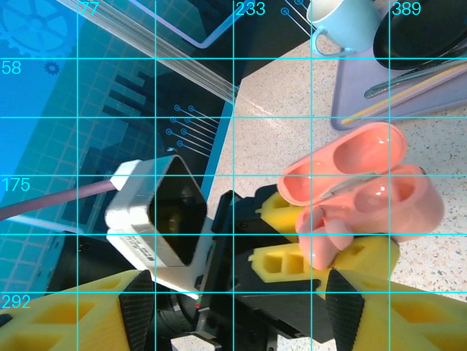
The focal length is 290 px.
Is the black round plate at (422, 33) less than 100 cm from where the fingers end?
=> Yep.
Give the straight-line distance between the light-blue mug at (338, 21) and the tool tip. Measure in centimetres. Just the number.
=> 44.6
